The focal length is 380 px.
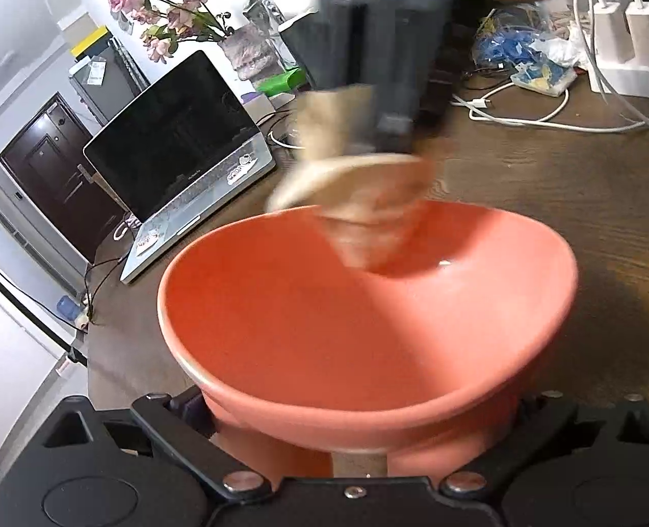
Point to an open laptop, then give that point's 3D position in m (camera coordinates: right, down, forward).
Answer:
(178, 158), at (-0.323, -0.231, 0.772)

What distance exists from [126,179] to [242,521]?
33.72 inches

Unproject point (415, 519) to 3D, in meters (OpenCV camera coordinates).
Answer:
(0.014, 0.040, 0.048)

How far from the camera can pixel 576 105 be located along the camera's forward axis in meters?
0.297

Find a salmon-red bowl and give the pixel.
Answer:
(362,316)

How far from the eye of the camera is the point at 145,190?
77.9 centimetres

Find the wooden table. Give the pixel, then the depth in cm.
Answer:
(627,230), 18.5 cm

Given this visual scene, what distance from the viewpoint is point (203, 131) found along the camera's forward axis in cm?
76.0

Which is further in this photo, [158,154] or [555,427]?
[158,154]

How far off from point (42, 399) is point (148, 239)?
3.023 metres

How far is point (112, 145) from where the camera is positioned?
0.703m

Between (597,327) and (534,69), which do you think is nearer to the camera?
(597,327)

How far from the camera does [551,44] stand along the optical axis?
326 mm

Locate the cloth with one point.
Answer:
[362, 209]

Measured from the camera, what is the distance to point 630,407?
0.066m

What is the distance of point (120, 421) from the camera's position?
3.23 inches

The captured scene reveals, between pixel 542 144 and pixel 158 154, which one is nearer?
pixel 542 144

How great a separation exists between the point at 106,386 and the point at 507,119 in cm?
55.8

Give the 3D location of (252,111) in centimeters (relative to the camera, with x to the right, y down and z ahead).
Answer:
(-18.1, -37.4, 87.5)

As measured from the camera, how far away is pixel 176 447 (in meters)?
0.068

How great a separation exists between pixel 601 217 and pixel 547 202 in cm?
4.5
